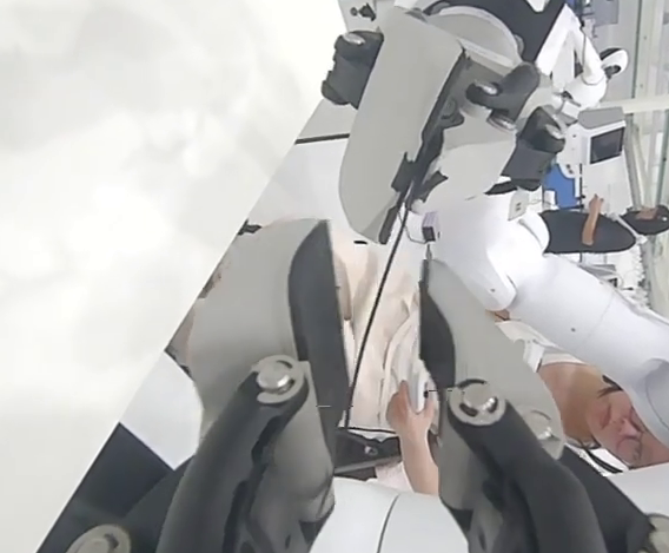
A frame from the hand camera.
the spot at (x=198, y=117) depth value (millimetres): 405
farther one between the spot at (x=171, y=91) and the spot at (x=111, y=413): spot at (x=171, y=91)
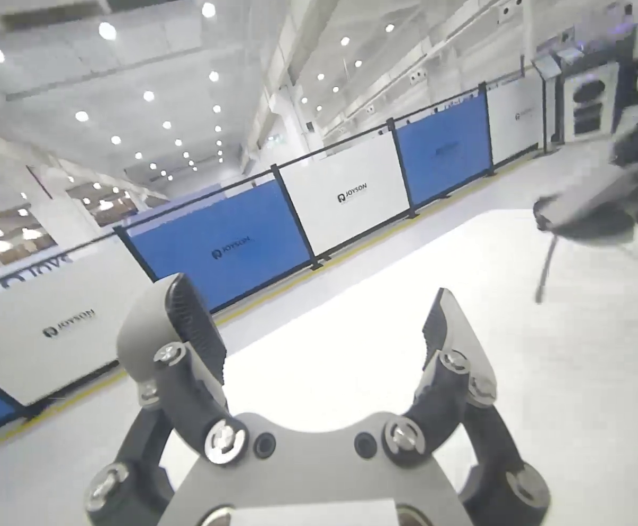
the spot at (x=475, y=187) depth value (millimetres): 2607
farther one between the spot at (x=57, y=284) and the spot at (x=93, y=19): spot at (x=93, y=19)
